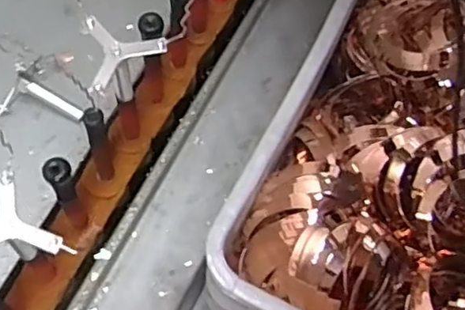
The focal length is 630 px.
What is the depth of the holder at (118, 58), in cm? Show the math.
Endpoints: (94, 41), (167, 41)
Actual size ~ 6.3 cm
Size in the image = 167 - 94 = 73 px
Depth = focal length * actual size / size in the image = 630 * 6.3 / 73 = 54.4 cm
